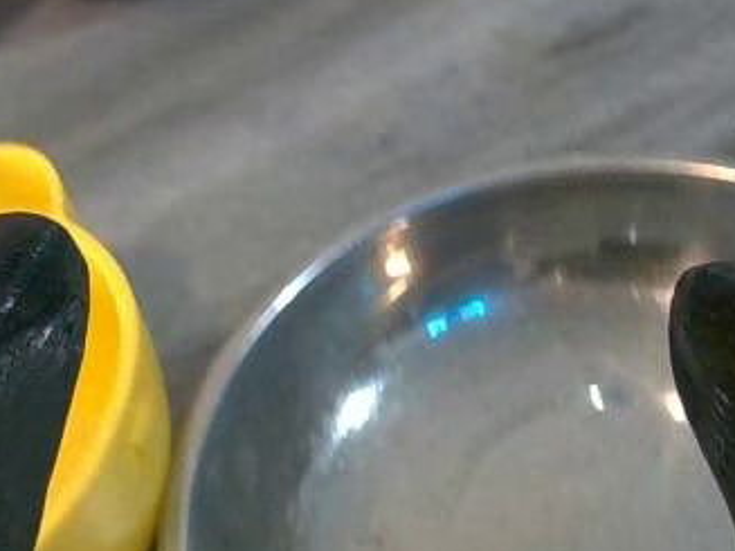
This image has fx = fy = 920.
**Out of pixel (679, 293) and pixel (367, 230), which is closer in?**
Pixel (679, 293).

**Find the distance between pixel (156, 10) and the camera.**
About 37.2 centimetres.

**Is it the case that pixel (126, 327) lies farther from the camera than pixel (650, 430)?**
No.

